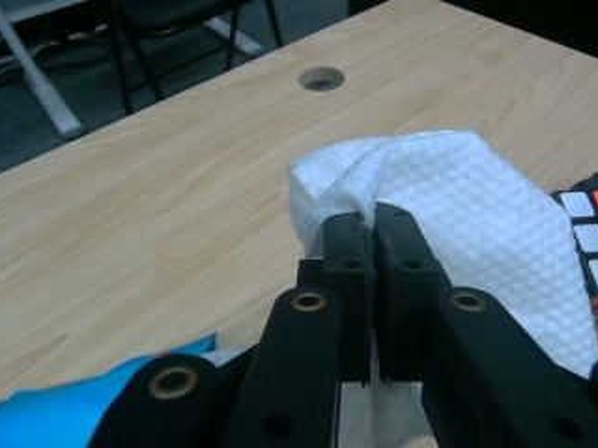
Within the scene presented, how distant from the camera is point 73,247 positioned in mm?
313

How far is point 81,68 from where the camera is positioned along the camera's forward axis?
1.627 metres

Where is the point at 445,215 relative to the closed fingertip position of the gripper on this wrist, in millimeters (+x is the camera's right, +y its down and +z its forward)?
(28, -9, 14)

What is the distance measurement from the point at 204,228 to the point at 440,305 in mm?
264

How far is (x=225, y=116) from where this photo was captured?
404mm

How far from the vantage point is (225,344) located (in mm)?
254

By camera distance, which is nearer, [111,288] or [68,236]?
[111,288]

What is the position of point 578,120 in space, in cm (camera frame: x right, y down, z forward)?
(26.3, -9.8, 36.1)

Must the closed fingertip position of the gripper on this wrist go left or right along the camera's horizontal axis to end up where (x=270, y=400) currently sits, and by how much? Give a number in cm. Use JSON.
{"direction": "left", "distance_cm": 2.2}

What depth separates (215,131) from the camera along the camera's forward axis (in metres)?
0.389

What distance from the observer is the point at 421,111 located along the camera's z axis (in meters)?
0.386

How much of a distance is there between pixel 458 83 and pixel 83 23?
5.953 ft

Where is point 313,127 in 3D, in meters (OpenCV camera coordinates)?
(0.014, -0.091, 0.381)

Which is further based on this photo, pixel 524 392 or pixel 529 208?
pixel 529 208

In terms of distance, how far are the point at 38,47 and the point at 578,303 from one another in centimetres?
203.8

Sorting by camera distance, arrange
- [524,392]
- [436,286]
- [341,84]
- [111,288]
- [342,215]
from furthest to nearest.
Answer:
[341,84]
[111,288]
[342,215]
[436,286]
[524,392]

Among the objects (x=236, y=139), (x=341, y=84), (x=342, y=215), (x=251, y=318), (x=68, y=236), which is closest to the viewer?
(x=342, y=215)

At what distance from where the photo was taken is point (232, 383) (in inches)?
2.52

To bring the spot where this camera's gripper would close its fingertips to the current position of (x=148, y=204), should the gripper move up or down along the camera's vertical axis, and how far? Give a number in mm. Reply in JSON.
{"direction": "up", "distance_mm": 22}

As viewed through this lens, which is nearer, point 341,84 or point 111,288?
point 111,288

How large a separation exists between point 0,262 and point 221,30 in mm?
1558

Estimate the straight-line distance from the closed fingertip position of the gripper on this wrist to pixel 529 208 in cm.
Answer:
5.8

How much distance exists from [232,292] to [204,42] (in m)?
1.591

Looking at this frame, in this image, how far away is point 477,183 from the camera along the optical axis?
0.129 metres

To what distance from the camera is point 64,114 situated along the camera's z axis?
1349 millimetres

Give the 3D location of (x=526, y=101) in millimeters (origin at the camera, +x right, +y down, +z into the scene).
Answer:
(225, -121, 384)

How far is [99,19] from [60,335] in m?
1.861
